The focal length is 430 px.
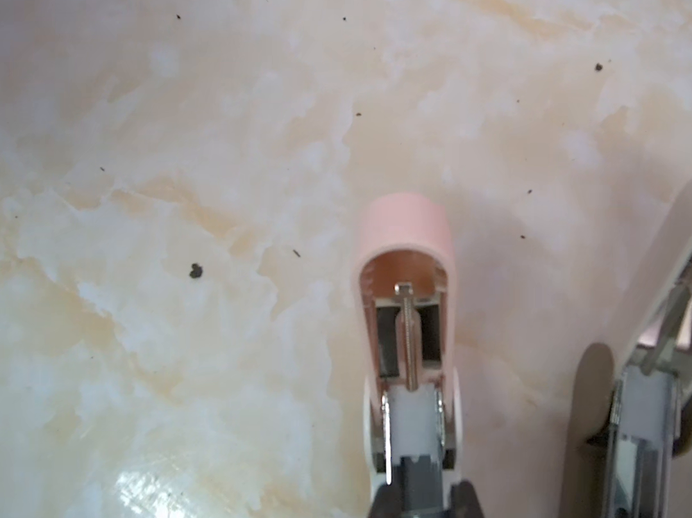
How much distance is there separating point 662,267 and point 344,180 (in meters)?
0.110

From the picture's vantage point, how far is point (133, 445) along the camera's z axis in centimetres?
15.2

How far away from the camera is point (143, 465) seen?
14.9cm

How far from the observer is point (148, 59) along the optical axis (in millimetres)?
198

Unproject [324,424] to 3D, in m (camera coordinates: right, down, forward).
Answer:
(-0.006, 0.051, 0.143)

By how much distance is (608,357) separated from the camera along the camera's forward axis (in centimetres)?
11.2

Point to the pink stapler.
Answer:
[406, 276]

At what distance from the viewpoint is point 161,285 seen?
16.7 centimetres

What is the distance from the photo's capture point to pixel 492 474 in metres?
0.129

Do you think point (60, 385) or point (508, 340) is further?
point (60, 385)

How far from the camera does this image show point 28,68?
0.672 feet

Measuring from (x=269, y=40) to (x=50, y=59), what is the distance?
0.091 metres

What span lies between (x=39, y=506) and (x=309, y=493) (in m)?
0.083

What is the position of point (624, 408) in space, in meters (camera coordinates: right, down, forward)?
(0.077, 0.039, 0.107)

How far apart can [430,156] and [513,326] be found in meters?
0.068

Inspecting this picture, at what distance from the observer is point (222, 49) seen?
0.194 m

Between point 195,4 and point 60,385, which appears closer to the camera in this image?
point 60,385

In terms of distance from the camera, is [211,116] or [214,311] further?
[211,116]
